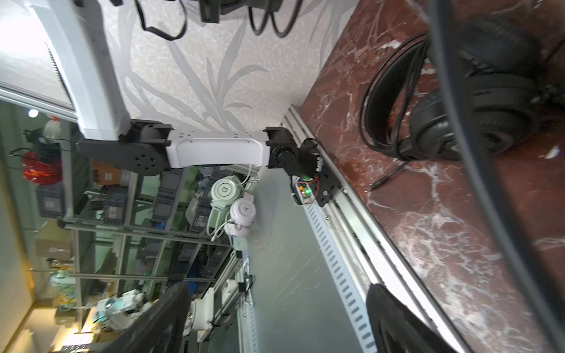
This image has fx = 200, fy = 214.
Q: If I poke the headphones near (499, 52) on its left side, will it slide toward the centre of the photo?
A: no
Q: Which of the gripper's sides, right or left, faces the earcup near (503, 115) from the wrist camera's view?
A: right
